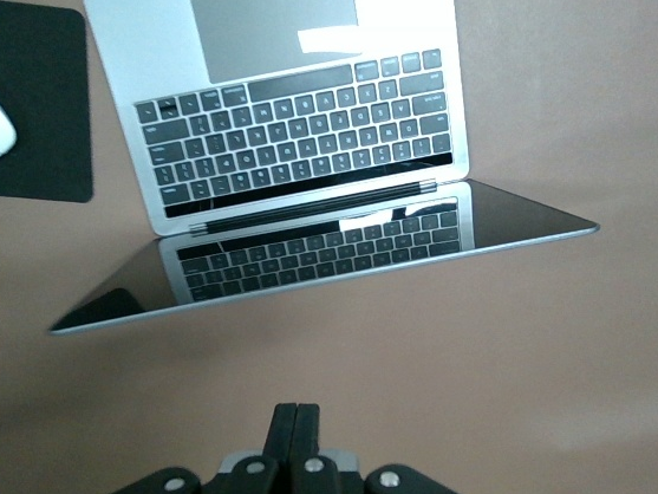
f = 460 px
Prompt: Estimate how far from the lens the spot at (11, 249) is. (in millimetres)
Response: 427 millimetres

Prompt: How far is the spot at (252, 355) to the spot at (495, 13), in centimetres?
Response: 39.6 centimetres

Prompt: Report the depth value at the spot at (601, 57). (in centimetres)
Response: 42.3 centimetres

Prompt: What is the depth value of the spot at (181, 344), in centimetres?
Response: 46.5 centimetres

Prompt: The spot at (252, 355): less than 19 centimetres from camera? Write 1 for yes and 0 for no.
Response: 0

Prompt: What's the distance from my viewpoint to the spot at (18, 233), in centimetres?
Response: 42.4 centimetres

